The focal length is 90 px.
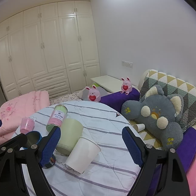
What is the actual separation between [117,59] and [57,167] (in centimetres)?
161.9

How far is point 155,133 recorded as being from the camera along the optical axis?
0.584 metres

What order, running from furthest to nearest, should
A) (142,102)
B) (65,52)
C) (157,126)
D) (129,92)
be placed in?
(65,52) → (129,92) → (142,102) → (157,126)

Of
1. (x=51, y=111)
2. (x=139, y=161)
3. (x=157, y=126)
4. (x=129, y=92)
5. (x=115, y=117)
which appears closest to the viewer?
(x=139, y=161)

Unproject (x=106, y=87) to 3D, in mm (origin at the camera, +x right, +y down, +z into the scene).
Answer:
(124, -146, 1349)

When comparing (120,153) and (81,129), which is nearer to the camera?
(120,153)

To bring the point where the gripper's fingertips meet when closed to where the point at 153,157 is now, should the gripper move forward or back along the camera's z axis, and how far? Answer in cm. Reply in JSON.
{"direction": "back", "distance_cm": 6.8}

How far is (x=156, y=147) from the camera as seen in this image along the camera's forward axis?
1.720 feet

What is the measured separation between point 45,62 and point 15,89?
920mm

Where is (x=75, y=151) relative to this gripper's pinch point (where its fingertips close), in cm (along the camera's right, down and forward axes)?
(-4.8, 9.0, 7.5)

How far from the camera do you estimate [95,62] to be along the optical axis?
2.080 m

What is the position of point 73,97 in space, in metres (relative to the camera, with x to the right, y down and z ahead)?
(-0.409, -0.003, 1.535)

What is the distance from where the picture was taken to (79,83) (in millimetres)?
2104

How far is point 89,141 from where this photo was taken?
21.6cm

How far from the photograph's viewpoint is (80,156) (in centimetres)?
18.9

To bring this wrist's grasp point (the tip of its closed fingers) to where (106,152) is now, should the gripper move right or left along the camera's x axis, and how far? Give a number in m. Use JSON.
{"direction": "right", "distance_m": 0.038}

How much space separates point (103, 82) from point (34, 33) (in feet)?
5.793

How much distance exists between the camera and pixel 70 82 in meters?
2.007

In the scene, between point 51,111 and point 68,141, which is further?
point 51,111

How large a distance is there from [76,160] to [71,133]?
3.46 inches

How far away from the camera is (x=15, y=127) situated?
60.0 cm

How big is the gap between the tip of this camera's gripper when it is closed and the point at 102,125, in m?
0.236

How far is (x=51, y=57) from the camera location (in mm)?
1612

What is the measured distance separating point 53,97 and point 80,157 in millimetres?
2001

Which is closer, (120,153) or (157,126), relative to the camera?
(120,153)

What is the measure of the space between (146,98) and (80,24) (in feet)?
6.493

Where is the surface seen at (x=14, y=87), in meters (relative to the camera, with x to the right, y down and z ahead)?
(-1.814, -0.278, 1.411)
